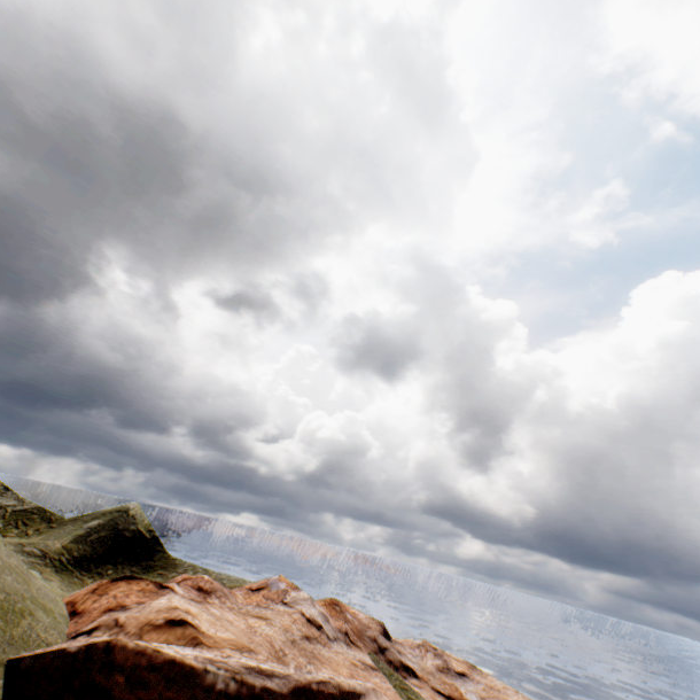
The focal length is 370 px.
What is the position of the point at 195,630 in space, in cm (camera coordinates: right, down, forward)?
(-517, 940, 1233)

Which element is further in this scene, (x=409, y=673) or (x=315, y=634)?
(x=409, y=673)

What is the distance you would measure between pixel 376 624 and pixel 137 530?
19.6 m

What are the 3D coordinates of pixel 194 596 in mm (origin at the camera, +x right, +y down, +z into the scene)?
(-6950, 11007, 16431)

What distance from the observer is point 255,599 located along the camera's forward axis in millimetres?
19921

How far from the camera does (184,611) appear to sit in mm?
13335

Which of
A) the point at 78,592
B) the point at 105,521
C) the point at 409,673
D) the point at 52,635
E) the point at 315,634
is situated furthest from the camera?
the point at 105,521

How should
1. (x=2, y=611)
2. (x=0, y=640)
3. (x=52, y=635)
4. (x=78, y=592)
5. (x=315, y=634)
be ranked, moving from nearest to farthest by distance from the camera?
(x=0, y=640) < (x=2, y=611) < (x=52, y=635) < (x=78, y=592) < (x=315, y=634)

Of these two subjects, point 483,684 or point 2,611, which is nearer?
point 2,611

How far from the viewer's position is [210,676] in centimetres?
1027

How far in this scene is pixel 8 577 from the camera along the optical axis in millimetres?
11987

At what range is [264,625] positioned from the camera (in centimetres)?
1694

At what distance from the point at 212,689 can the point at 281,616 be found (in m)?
9.53

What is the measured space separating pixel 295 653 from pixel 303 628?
2.49 m

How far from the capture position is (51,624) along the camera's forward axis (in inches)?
468

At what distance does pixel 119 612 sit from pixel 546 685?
335ft

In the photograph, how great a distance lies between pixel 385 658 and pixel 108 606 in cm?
1941

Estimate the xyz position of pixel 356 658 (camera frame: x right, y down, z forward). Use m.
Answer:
(0.31, 16.55, 19.89)

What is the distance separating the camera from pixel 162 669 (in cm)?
1003

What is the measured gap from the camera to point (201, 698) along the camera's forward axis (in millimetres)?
9838

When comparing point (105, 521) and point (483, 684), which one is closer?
point (105, 521)

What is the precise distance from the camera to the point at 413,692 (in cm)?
2301

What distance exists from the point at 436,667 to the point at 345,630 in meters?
10.8
